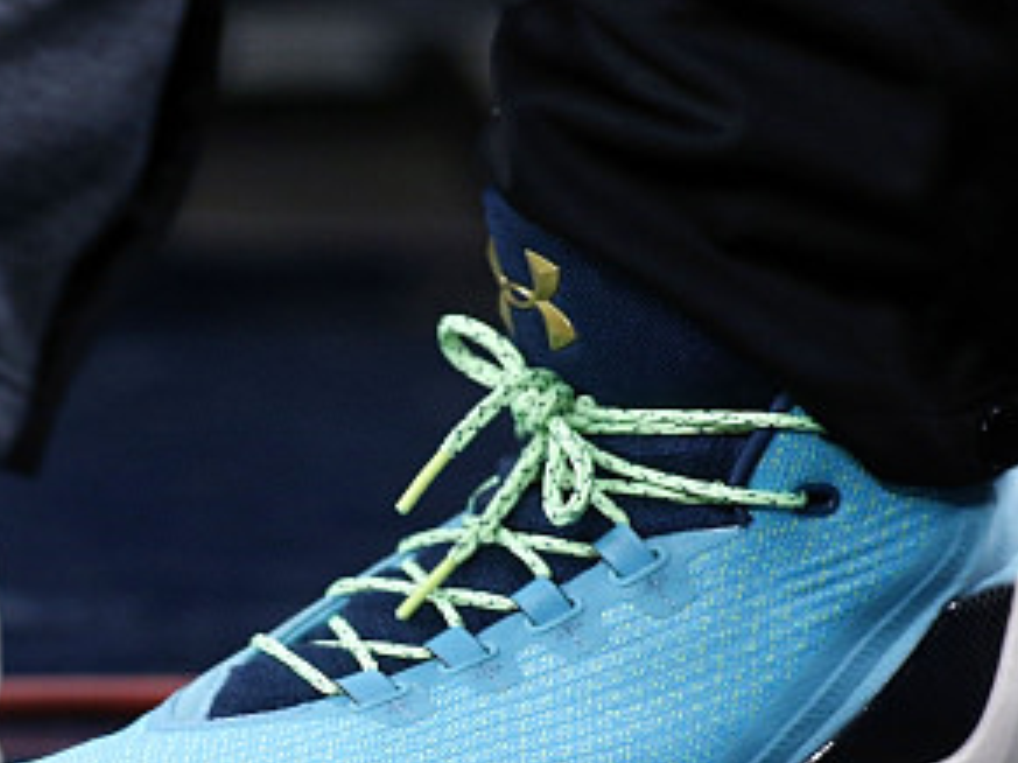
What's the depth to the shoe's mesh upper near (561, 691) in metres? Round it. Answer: around 1.08m
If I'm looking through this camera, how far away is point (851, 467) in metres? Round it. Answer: around 1.08m
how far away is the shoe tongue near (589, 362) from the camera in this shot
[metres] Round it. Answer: around 1.09m
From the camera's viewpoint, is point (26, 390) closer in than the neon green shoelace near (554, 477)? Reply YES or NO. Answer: NO
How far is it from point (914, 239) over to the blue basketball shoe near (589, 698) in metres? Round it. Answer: around 0.14m
